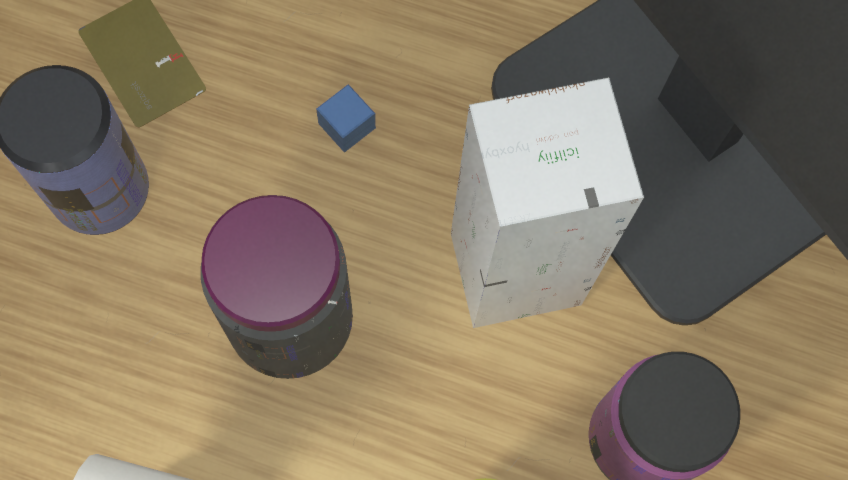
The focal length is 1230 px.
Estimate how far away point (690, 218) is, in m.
0.799
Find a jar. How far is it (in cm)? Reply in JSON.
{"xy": [665, 420], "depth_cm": 65.9}
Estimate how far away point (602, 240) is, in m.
0.650
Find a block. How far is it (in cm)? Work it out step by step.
Location: (346, 118)
Endpoints: (331, 98), (362, 138)
Size in pixels = sqrt((362 - 331)^2 + (138 - 98)^2) = 51 px
Physical size: about 3.4 cm
Distance = focal length * physical size / size in pixels = 1230 * 3.4 / 51 = 82.0 cm
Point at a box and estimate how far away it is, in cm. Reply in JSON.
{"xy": [541, 199], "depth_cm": 58.9}
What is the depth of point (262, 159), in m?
0.815
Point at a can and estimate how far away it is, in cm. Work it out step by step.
Location: (72, 149)
Endpoints: (30, 185), (116, 114)
Size in pixels = sqrt((116 - 30)^2 + (185 - 114)^2) = 112 px
Physical size: about 6.6 cm
Distance = focal length * physical size / size in pixels = 1230 * 6.6 / 112 = 72.5 cm
